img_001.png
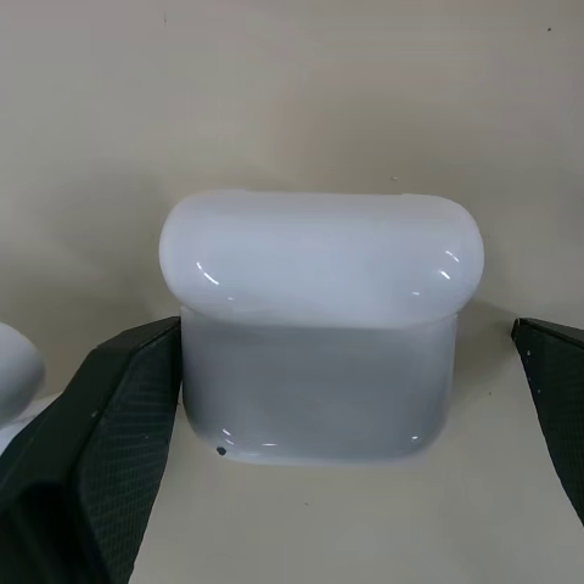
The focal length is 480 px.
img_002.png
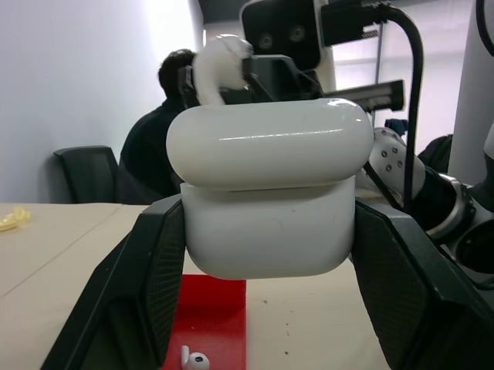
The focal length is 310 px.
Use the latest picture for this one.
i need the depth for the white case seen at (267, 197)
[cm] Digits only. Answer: 8.3
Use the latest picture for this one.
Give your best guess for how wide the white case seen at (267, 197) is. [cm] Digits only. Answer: 4.9
